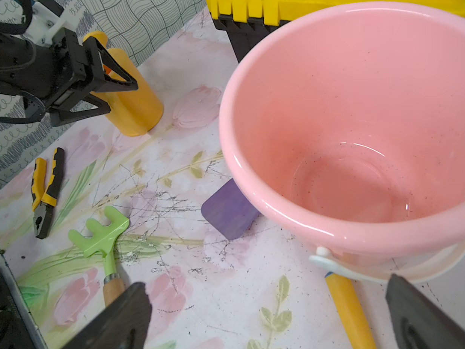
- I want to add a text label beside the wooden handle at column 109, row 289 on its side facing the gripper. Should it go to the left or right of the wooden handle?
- Right
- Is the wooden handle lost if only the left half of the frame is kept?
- No
